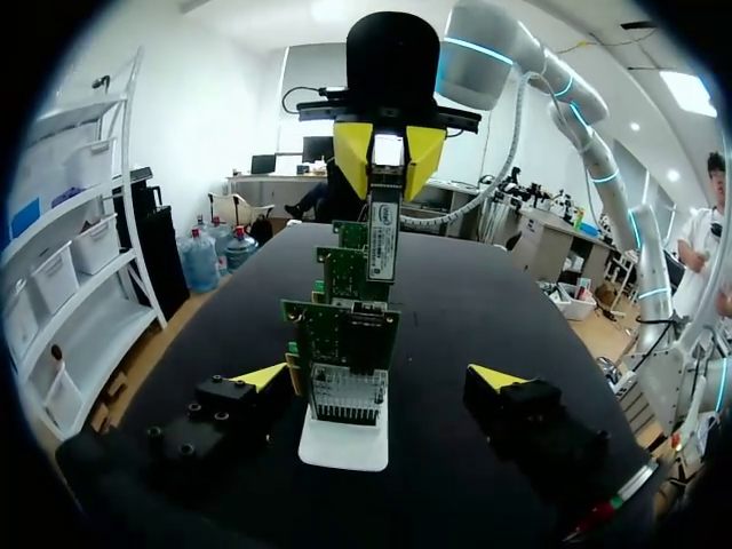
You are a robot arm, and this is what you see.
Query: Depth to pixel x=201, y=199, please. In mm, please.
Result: It's roughly 1859mm from the lens.
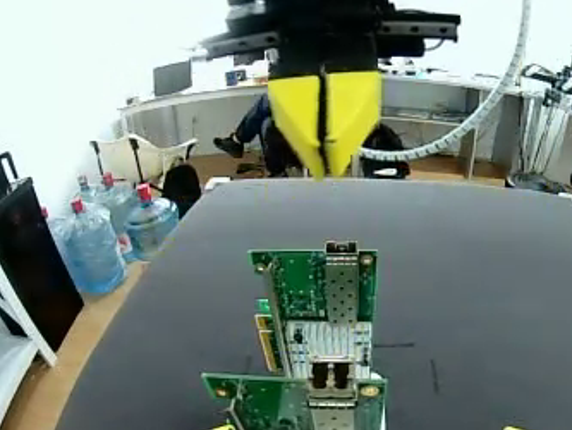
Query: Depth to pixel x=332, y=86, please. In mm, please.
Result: It's roughly 140mm from the lens.
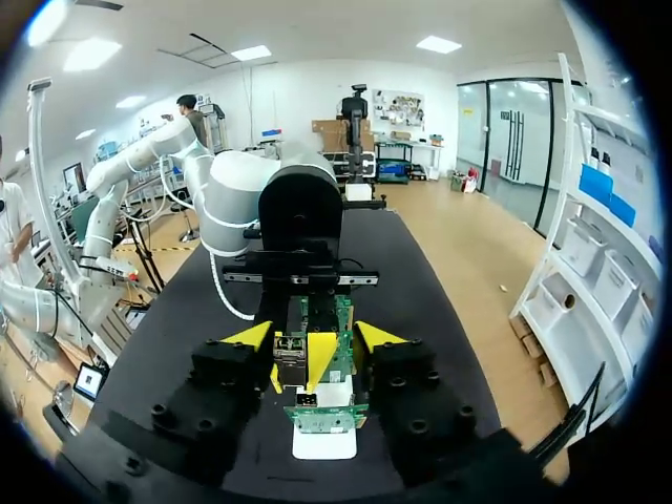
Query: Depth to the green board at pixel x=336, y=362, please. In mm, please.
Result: It's roughly 223mm from the lens.
